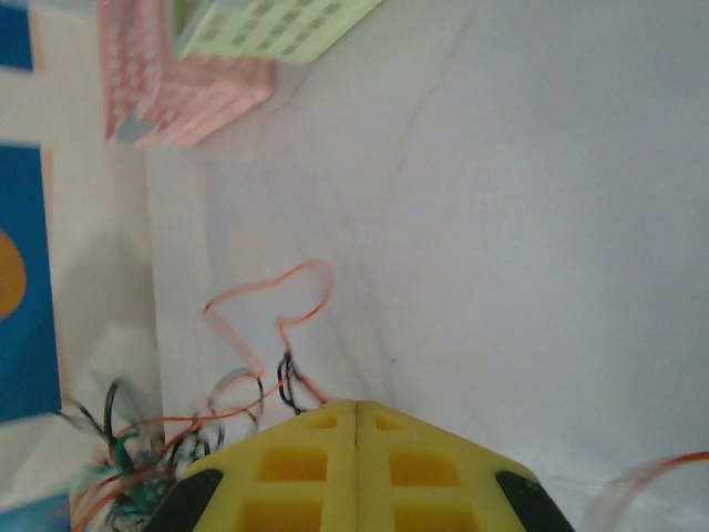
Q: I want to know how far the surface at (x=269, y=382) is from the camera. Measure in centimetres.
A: It's roughly 35.2cm from the lens.
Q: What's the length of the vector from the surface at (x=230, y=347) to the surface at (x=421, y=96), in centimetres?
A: I get 30.5cm.
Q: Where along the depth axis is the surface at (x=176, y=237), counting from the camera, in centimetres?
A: The surface at (x=176, y=237) sits about 54.4cm away.
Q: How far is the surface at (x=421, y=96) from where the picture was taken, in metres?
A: About 0.200m.
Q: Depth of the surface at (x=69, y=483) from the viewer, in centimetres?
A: The camera is 67.9cm from the surface at (x=69, y=483).
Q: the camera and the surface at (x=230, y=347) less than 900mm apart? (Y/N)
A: Y
